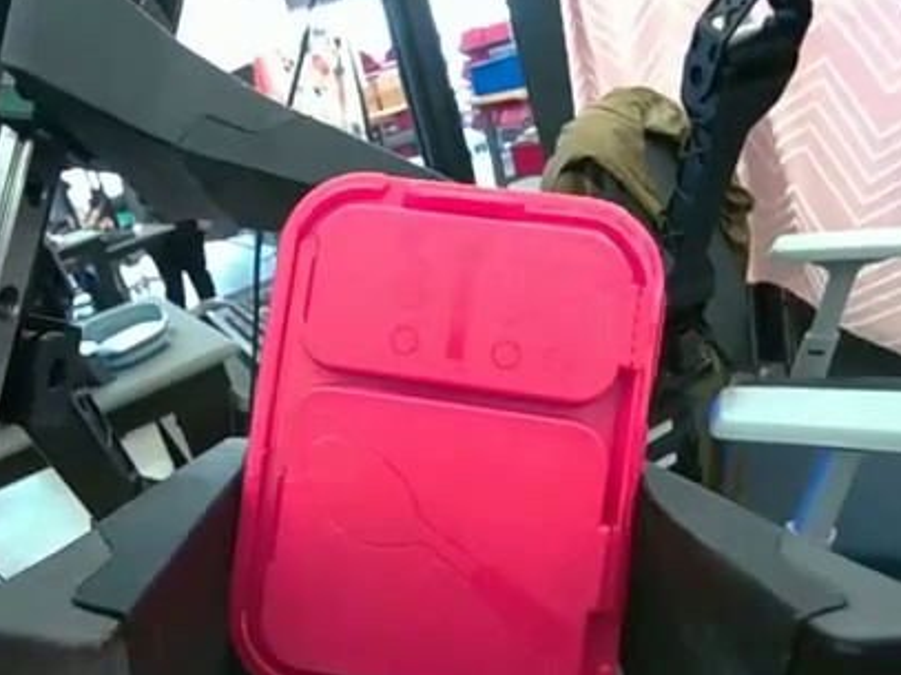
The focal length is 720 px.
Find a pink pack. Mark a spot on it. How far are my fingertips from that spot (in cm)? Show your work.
Where the fingertips would meet: pixel (419, 482), depth ≈ 11.0 cm
Pink pack: pixel (443, 470), depth ≈ 8.4 cm
Forward = object depth − fingertip depth = 8.4 − 11.0 = -2.6 cm
Right of the fingertips ≈ 0.0 cm
Down from the fingertips ≈ -0.6 cm
Distance = √(forward² + right² + down²) = √((-2.6)² + 0.0² + (-0.6)²) = 2.7 cm
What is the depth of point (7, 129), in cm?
12.4
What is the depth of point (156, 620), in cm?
6.4
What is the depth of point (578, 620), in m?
0.081
